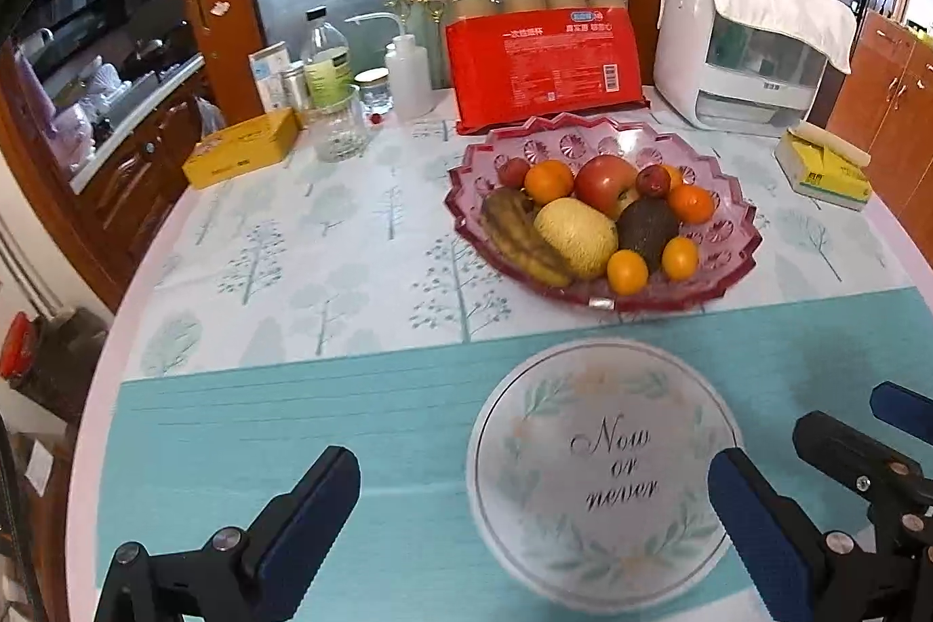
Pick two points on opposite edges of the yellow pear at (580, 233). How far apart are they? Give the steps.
Physical span ≈ 6.5 cm
Edge pixels: (552, 201), (606, 262)
Span in pixels = √((606 - 552)² + (262 - 201)²) = 81 px
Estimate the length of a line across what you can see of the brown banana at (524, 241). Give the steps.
Physical span ≈ 3.2 cm
Edge pixels: (502, 255), (540, 232)
Span in pixels = √((540 - 502)² + (255 - 232)²) = 44 px
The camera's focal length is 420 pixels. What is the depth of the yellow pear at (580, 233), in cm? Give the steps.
Depth = focal length × physical span / span in pixels = 420 × 6.5 / 81 = 33.7 cm
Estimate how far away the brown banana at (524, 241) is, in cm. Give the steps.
Depth = focal length × physical span / span in pixels = 420 × 3.2 / 44 = 30.5 cm
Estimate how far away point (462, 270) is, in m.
0.371
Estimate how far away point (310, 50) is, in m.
0.439
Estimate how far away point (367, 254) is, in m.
0.383
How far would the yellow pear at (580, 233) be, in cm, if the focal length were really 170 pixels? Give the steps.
Depth = focal length × physical span / span in pixels = 170 × 6.5 / 81 = 13.6 cm
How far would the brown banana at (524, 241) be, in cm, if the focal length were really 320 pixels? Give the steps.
Depth = focal length × physical span / span in pixels = 320 × 3.2 / 44 = 23.3 cm
